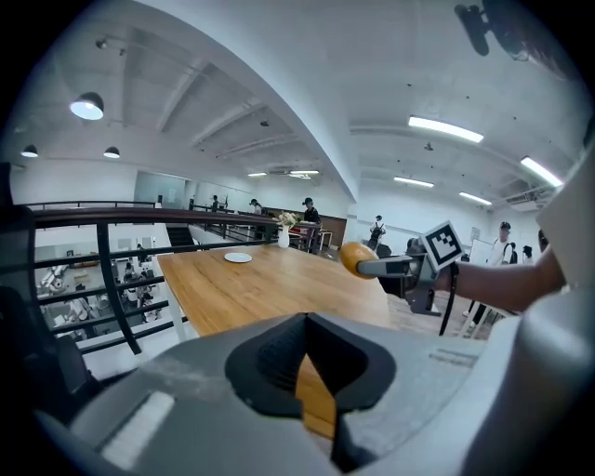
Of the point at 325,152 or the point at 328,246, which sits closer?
the point at 325,152

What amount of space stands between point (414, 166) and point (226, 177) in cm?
810.7

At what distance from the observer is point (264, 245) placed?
1214 mm

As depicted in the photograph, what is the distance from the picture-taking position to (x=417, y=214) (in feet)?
13.661

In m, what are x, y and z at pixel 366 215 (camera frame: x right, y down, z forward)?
(2.592, -0.941, 5.098)

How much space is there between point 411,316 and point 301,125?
3081 millimetres

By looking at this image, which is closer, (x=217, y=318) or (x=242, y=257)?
(x=217, y=318)

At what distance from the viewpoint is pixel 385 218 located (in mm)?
4755

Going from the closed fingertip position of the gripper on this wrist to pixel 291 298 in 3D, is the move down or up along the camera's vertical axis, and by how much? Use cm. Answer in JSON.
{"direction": "down", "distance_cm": 16.6}

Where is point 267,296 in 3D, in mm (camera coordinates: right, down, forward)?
(-117, 205, 478)

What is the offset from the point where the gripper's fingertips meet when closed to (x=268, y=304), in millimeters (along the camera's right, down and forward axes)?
(-112, 161, 322)

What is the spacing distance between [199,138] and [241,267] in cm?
655.6

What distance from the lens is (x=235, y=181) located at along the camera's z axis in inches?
254.27

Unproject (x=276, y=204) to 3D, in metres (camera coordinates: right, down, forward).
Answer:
(-1.101, -1.635, 6.485)

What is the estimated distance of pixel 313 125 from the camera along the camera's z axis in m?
1.550

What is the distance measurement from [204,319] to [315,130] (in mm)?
2208

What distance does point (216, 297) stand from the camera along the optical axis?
39.5 centimetres

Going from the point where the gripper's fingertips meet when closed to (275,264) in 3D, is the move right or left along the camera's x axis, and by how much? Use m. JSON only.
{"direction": "left", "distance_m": 0.152}

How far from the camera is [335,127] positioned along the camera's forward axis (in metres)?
2.132

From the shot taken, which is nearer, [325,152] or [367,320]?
[367,320]

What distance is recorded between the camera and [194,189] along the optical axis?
5.625 m

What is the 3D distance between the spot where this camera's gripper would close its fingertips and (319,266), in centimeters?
84.8

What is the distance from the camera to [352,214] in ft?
17.574

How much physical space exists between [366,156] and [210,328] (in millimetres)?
5111

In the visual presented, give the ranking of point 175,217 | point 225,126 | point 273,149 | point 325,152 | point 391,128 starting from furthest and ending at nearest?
point 273,149
point 225,126
point 391,128
point 325,152
point 175,217

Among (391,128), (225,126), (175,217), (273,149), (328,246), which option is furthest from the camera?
(328,246)

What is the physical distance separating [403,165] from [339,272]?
4.835 meters
